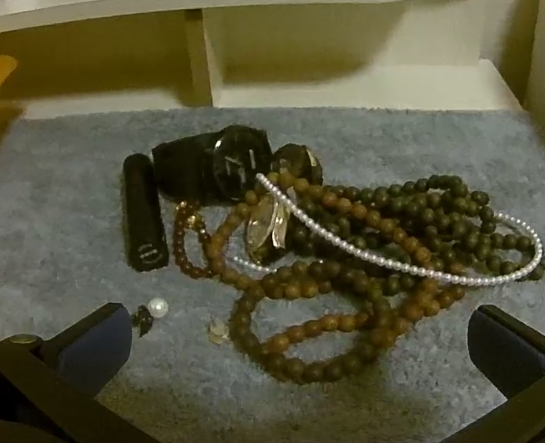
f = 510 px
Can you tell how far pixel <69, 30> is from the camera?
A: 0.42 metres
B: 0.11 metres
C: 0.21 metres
A
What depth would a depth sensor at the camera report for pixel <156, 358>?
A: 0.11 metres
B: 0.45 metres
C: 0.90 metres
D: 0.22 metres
D
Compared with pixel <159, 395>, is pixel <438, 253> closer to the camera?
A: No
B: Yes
A
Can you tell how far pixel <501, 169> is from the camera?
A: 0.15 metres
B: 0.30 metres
B
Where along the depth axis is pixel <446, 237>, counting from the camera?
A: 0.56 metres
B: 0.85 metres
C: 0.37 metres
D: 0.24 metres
D
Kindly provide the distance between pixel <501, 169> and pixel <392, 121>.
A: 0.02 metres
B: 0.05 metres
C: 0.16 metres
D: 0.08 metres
D
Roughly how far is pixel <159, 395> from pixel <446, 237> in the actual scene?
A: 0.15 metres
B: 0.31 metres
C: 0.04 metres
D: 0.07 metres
A
